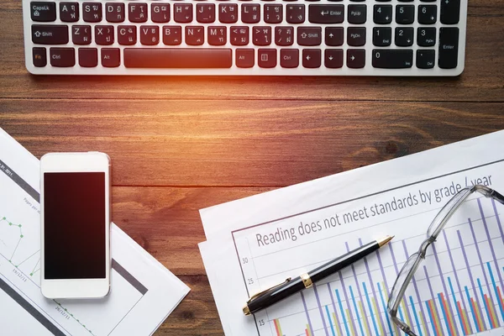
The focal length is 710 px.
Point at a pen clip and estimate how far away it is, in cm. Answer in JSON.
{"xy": [267, 290], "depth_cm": 59.7}
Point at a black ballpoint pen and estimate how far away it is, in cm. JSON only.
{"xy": [309, 278], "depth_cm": 59.1}
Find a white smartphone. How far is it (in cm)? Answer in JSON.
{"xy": [76, 224], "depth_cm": 59.9}
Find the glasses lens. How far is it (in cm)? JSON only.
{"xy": [402, 281], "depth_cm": 60.0}
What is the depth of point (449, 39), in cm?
57.9
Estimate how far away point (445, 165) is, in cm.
60.5
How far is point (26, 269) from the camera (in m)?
0.604
